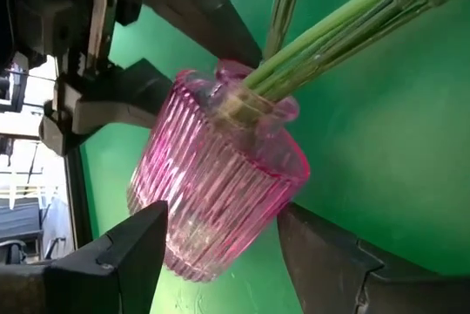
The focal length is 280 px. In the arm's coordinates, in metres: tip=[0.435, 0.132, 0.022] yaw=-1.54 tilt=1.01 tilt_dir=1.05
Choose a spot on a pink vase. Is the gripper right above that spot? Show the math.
Pink vase: pixel (226, 182)
Going straight down, the gripper lands at: (225, 209)
Error right in the image ≈ 0.015 m
Error up in the image ≈ 0.010 m
Image right, in the arm's axes = (cos(yaw), sin(yaw)) = (cos(-1.54), sin(-1.54)) = (0.031, -1.000)
Image up, in the arm's axes = (-sin(yaw), cos(yaw)) = (1.000, 0.031)
Move = error right × image right + error up × image up = 0.015 × (0.031, -1.000) + 0.010 × (1.000, 0.031) = (0.010, -0.015) m
Goal = tip + move = (0.435, 0.132) + (0.010, -0.015) = (0.445, 0.117) m
Distance to move = √(0.010² + (-0.015)²) = 0.018 m
Lined up (within 0.02 m)? 0.018 < 0.02, so yes
